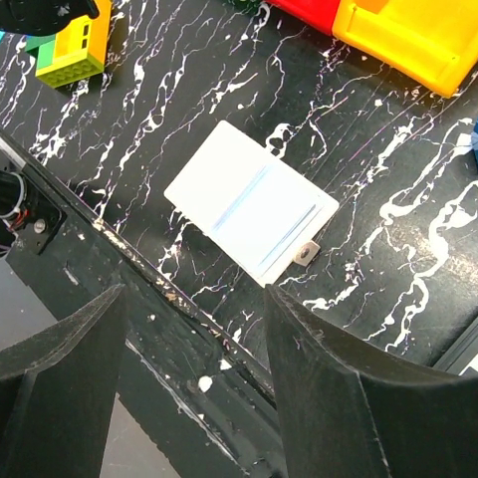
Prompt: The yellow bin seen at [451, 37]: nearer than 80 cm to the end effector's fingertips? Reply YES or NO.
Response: YES

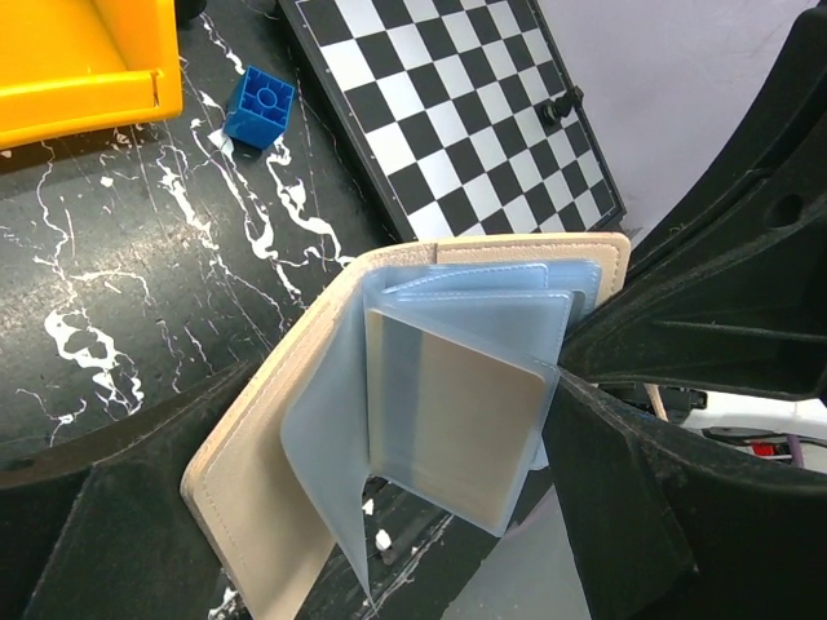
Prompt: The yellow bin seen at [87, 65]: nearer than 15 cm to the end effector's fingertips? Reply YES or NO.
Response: NO

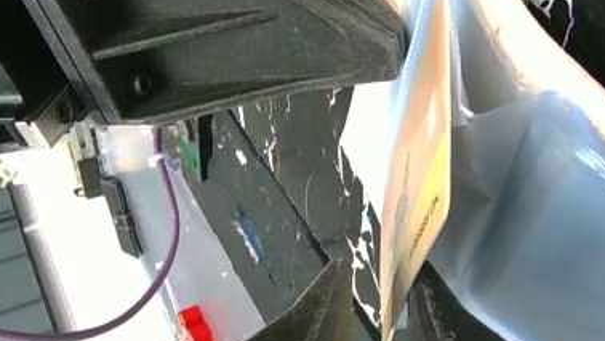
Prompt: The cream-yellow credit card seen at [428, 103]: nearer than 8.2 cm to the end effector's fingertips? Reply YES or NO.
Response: YES

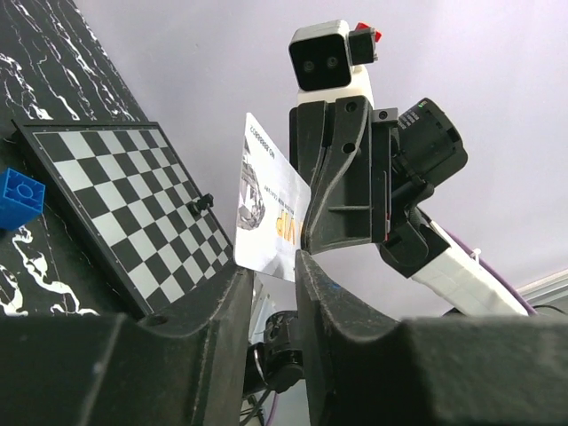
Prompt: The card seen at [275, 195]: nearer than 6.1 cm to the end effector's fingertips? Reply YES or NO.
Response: YES

